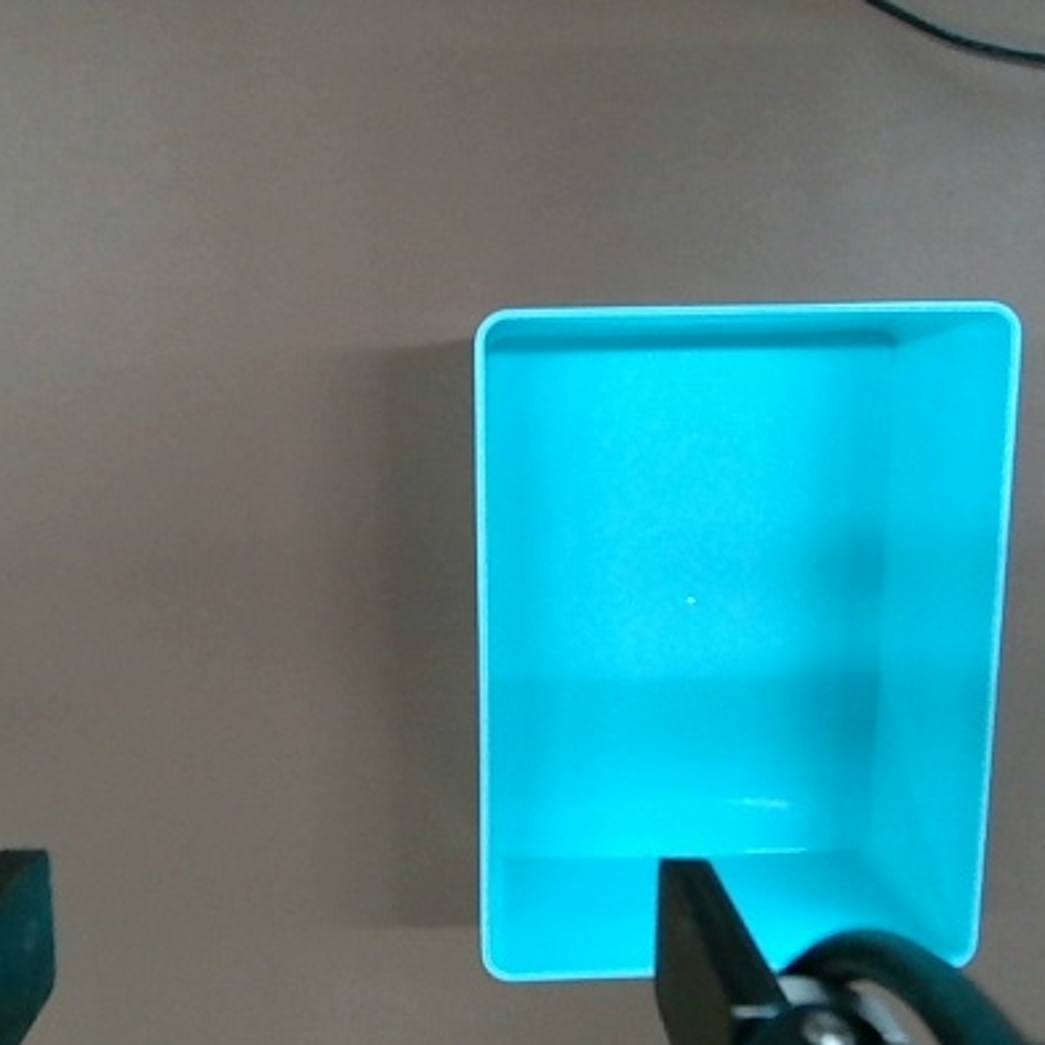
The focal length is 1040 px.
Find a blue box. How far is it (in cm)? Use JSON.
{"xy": [747, 505], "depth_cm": 56.2}
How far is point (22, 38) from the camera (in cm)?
52.5
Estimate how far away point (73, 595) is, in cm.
57.0
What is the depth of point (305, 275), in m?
0.544
